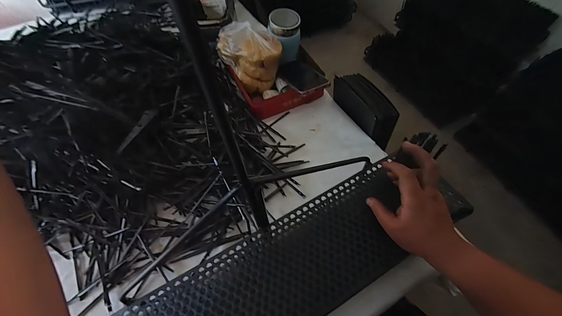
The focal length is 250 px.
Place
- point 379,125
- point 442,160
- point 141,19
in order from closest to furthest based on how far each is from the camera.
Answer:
point 379,125 → point 141,19 → point 442,160

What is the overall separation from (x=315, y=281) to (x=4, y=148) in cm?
59.8

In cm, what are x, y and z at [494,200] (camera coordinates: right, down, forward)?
(83.7, 16.9, 98.0)

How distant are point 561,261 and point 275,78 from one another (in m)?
1.12

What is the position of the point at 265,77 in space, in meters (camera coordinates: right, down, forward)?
(-0.038, -0.195, 0.604)

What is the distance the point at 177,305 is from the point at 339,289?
0.22 metres

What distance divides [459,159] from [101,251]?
3.967ft

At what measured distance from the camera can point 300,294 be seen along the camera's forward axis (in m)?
0.34

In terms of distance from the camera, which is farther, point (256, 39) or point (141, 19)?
point (141, 19)

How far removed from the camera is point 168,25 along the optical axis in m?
0.84

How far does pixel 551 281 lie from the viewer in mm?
882

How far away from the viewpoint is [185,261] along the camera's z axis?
17.63 inches

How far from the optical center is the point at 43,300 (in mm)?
198

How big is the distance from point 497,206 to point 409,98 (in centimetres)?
65.5

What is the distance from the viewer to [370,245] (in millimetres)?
365

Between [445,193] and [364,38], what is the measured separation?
1376mm

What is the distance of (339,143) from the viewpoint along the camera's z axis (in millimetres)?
563

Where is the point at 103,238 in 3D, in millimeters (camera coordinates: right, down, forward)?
(-321, 146, 452)

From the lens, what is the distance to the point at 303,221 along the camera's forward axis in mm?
387

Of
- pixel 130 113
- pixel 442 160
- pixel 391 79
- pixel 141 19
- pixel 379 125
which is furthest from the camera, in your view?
pixel 391 79

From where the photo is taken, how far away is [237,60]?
60.8 cm

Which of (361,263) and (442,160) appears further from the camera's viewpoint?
(442,160)
